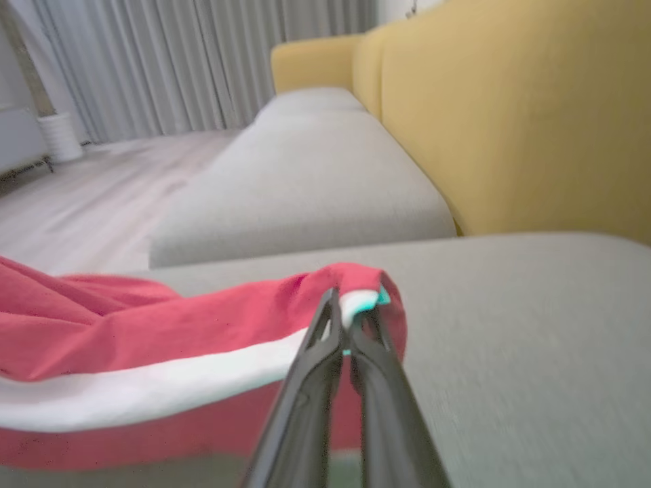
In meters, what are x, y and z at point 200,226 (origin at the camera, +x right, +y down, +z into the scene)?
(-0.216, -0.029, 0.596)

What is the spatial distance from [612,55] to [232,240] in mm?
589

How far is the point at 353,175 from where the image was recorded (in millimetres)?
687

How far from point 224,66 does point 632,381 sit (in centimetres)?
367.9

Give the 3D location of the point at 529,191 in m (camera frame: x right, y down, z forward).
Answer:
(0.307, -0.079, 0.491)

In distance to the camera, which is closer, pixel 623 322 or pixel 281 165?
pixel 623 322

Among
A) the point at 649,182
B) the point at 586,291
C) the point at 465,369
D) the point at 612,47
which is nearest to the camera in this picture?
the point at 465,369

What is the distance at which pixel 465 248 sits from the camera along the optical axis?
0.39 meters

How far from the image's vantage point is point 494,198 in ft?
1.76

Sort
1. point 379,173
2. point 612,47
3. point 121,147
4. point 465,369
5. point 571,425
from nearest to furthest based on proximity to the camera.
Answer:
point 571,425
point 465,369
point 612,47
point 379,173
point 121,147

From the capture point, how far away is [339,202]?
1.959ft

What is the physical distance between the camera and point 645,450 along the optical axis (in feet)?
0.54

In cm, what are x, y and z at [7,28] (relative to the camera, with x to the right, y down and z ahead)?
(-228.9, -155.4, 250.1)

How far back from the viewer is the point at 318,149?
87.3 cm

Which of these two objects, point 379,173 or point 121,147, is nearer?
point 379,173

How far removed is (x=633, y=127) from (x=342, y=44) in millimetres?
2426

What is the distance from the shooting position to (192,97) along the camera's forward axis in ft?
10.99

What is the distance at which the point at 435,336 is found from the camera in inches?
9.95

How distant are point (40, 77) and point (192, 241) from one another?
124.26 inches

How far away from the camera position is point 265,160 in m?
0.82

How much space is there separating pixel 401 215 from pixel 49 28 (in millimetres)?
4005

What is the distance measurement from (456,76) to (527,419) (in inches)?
24.50

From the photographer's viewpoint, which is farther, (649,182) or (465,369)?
(649,182)
